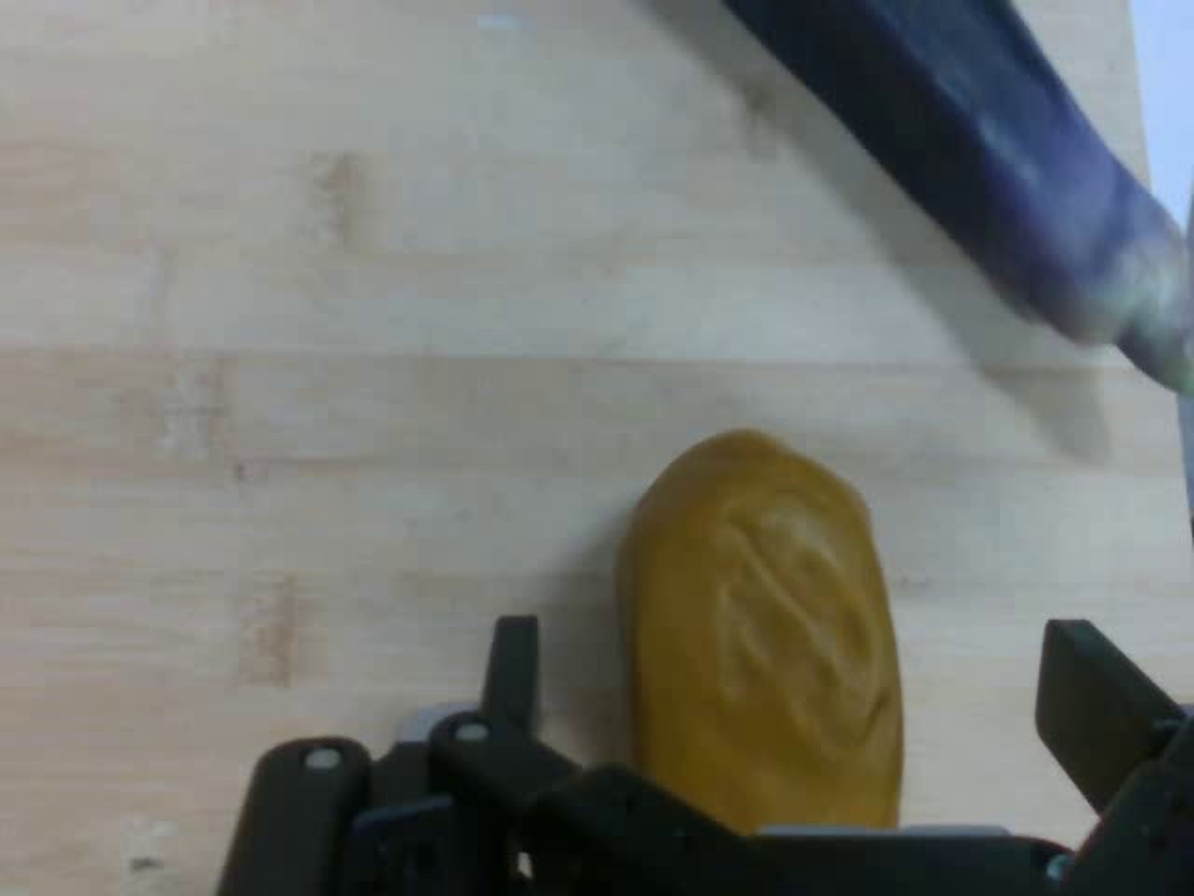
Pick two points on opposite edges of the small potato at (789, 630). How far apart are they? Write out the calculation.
Real span ≈ 4.5 cm
Opposite edges: (627, 645), (891, 621)
Apparent span = √((891 - 627)² + (645 - 621)²) = 265 px
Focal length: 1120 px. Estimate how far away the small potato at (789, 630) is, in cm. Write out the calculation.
Depth = focal length × real span / apparent span = 1120 × 4.5 / 265 = 19.0 cm
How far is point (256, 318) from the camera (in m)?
0.247
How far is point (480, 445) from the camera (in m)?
0.244
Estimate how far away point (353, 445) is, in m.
0.242
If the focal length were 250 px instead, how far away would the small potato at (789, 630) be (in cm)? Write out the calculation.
Depth = focal length × real span / apparent span = 250 × 4.5 / 265 = 4.2 cm
